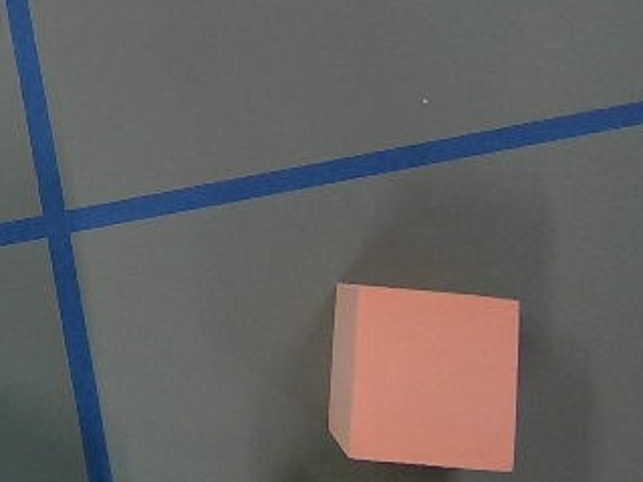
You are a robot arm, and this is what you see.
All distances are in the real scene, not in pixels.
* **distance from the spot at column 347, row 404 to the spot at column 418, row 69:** 15 centimeters.
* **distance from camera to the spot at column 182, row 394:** 40 centimeters.
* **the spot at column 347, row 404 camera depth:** 36 centimeters.
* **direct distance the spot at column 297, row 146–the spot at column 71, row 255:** 11 centimeters.
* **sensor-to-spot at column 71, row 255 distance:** 40 centimeters.
